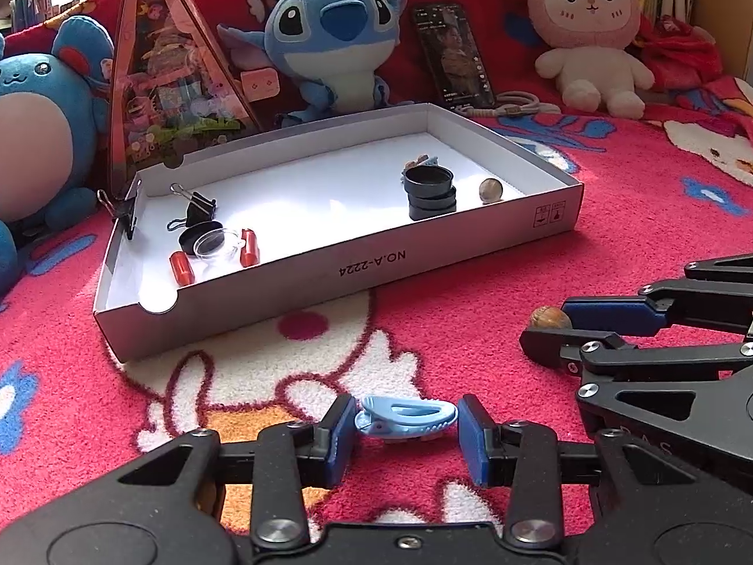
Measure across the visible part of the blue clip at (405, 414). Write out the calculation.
Physical span ~ 1.6 cm
Endpoints: (403, 439), (407, 398)
Span in the image = sqrt((407 - 403)**2 + (439 - 398)**2) = 41 px
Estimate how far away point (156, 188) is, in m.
0.344
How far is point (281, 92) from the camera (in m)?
0.421
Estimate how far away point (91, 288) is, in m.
0.246
